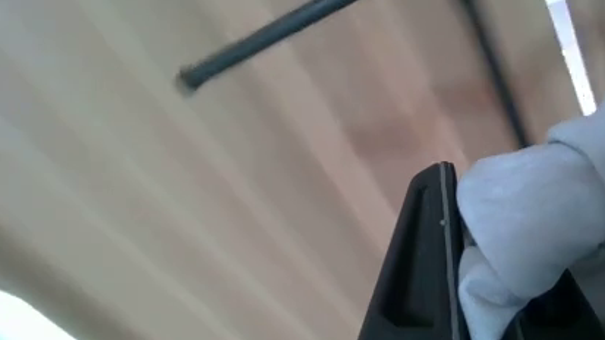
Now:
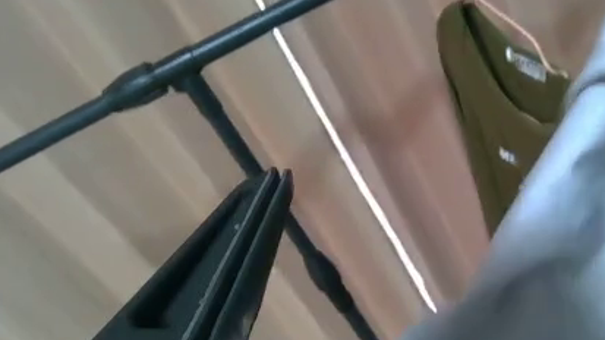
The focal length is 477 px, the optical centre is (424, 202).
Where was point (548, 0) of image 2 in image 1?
out of view
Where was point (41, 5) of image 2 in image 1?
out of view
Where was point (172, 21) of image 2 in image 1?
out of view
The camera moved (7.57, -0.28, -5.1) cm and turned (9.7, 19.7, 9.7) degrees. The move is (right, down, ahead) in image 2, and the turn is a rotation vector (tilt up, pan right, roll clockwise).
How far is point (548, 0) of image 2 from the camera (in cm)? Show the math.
Match in image 1: out of view, so can't triangulate
Depth by eye ≈ 74.9 cm
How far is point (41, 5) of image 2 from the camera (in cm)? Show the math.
Match in image 1: out of view, so can't triangulate
Depth by eye ≈ 55.3 cm
